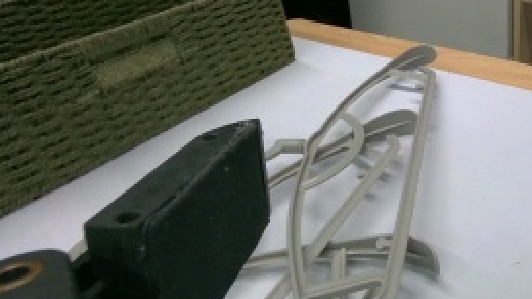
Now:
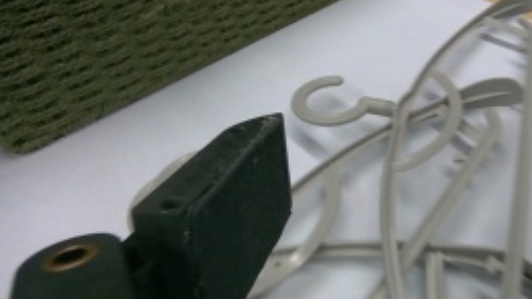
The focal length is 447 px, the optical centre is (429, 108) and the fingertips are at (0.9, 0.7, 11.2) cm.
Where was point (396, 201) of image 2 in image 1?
[302, 214]
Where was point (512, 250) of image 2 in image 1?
[398, 229]
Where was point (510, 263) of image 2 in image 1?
[396, 239]
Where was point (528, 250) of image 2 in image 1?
[418, 233]
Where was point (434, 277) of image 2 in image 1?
[337, 269]
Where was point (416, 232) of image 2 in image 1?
[318, 235]
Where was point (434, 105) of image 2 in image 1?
[342, 140]
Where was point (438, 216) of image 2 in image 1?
[339, 220]
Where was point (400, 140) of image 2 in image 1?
[307, 166]
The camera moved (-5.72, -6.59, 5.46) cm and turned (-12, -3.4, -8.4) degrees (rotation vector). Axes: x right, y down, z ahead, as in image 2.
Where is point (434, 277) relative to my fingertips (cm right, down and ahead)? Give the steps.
Match in image 1: (337, 269)
Lens distortion: small
Corrected for the turn = (337, 269) rotated by (12, 3.4, 8.4) degrees = (353, 156)
Shift in y = 156 - 277 = -121 px
Pixels from centre = 156 - 108 = 48 px
Depth = (focal length × move down - pixels from centre × move ahead) / shift = (447 × (-6.59) - 48 × 5.46) / (-121) = (-2945.73 - 262.08) / (-121) = -3207.81 / (-121) = 26.5 cm
Right of the camera = (x - centre x) × depth / focal length = (434 - 429) × 26.5 / 447 = 0.3 cm
Down from the camera = (y - centre y) × depth / focal length = (277 - 108) × 26.5 / 447 = 10.0 cm
From the fingertips = (right, down, depth) - fingertips = (0.3, 10.0, 26.5) - (0.9, 0.7, 11.2) = (-0.6, 9.3, 15.3) cm
Would closing now pinch that exact spot? no
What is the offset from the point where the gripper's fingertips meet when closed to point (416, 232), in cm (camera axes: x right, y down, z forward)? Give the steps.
Match in image 1: (318, 235)
Lens distortion: small
Corrected for the turn = (318, 235) rotated by (12, 3.4, 8.4) degrees = (339, 123)
Shift in y = 123 - 232 = -109 px
Pixels from centre = 123 - 108 = 15 px
Depth = (focal length × move down - pixels from centre × move ahead) / shift = (447 × (-6.59) - 15 × 5.46) / (-109) = (-2945.73 - 81.9) / (-109) = -3027.63 / (-109) = 27.8 cm
Right of the camera = (x - centre x) × depth / focal length = (416 - 429) × 27.8 / 447 = -0.8 cm
Down from the camera = (y - centre y) × depth / focal length = (232 - 108) × 27.8 / 447 = 7.7 cm
From the fingertips = (right, down, depth) - fingertips = (-0.8, 7.7, 27.8) - (0.9, 0.7, 11.2) = (-1.7, 7.0, 16.6) cm
Would closing now pinch that exact spot? no
